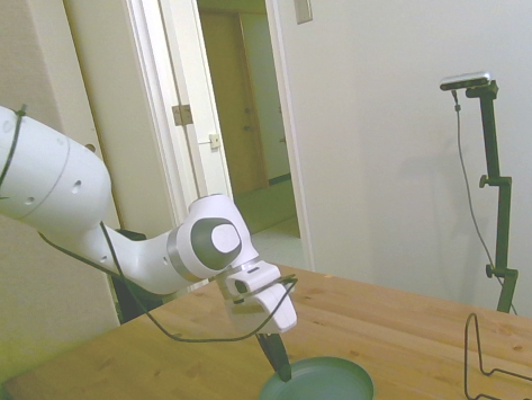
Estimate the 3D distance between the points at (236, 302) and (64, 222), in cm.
33.9
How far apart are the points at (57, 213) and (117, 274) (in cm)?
20.7
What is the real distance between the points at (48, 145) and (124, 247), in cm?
23.7
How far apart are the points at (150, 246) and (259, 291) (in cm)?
18.5
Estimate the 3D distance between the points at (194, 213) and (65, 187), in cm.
25.2
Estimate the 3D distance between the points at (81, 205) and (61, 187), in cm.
3.1
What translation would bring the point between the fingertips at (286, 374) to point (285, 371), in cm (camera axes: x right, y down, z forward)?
-0.1, -1.0, -1.0
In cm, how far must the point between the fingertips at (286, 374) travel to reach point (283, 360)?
3.2
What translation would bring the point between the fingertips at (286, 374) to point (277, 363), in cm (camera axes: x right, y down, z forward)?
-1.4, -2.6, -1.7
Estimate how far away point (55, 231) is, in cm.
51.8
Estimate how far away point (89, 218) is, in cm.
51.8
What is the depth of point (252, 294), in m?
0.72
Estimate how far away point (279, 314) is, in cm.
71.0
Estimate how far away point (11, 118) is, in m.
0.45
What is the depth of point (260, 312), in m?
0.74
